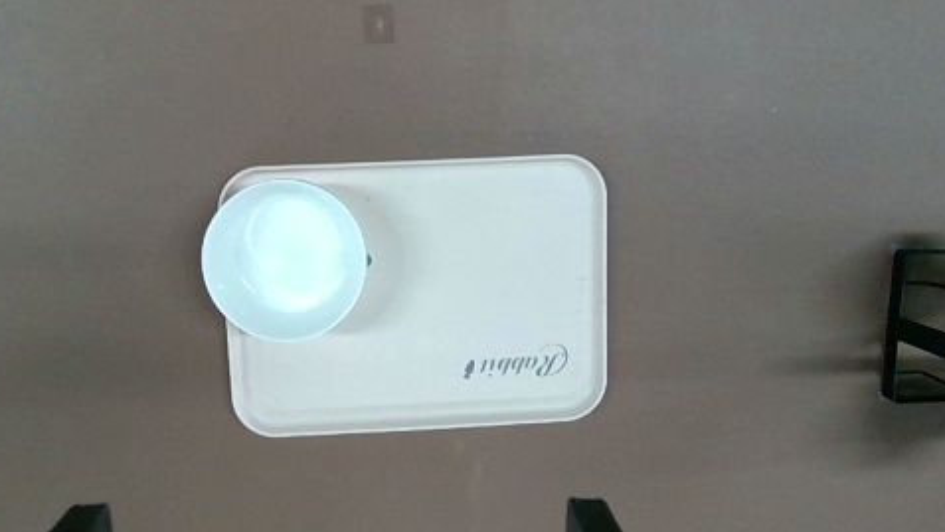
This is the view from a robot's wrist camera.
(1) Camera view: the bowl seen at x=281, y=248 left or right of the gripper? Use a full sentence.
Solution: With the gripper as reference, the bowl seen at x=281, y=248 sits to the left.
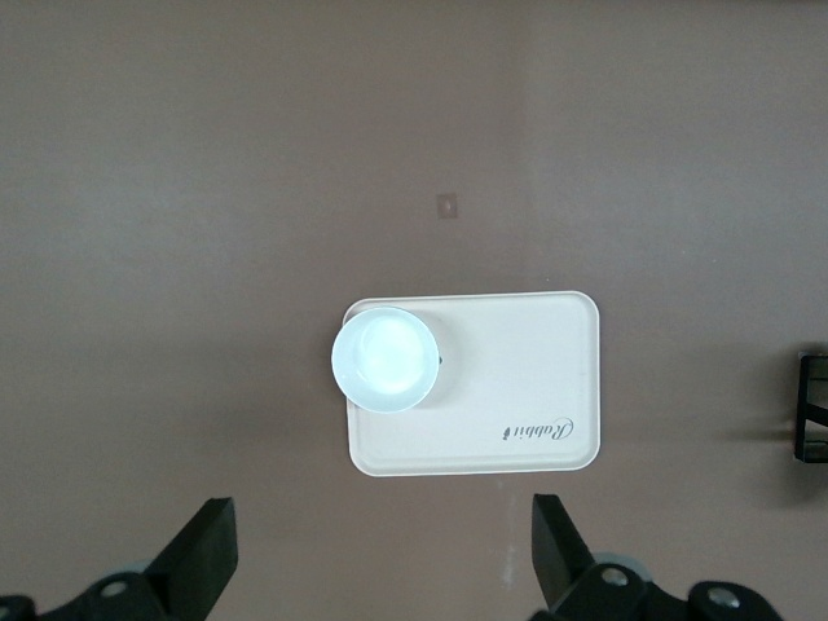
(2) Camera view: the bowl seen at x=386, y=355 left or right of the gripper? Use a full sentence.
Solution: With the gripper as reference, the bowl seen at x=386, y=355 sits to the left.
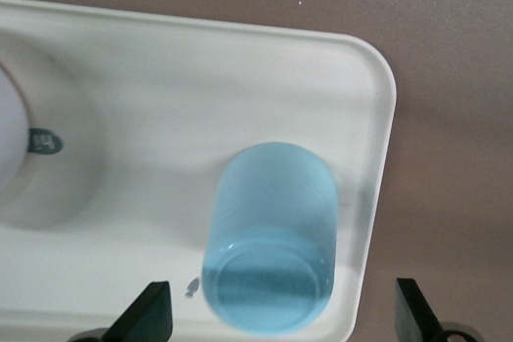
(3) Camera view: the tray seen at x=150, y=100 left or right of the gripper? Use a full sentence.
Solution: With the gripper as reference, the tray seen at x=150, y=100 sits to the left.
